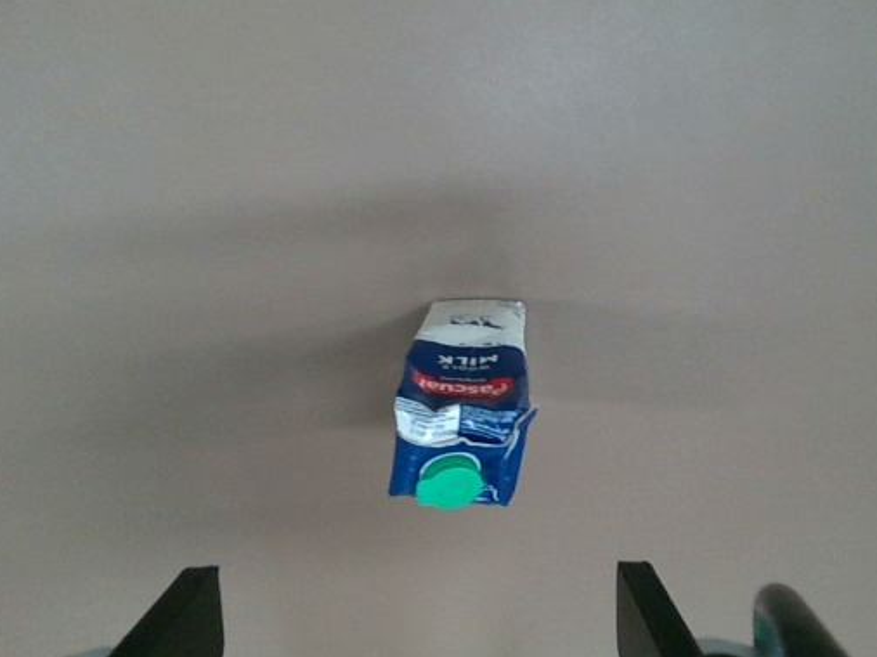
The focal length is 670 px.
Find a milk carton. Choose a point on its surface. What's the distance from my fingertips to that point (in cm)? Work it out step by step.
Where the fingertips would meet: pixel (419, 574), depth ≈ 16.4 cm
Milk carton: pixel (463, 406), depth ≈ 34.5 cm
Forward = object depth − fingertip depth = 34.5 − 16.4 = 18.1 cm
Right of the fingertips ≈ 1.1 cm
Down from the fingertips ≈ -2.1 cm
Straight-line distance = √(forward² + right² + down²) = √(18.1² + 1.1² + (-2.1)²) = 18.3 cm
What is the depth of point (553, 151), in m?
0.495
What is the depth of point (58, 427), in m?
0.572
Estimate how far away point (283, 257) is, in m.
0.524
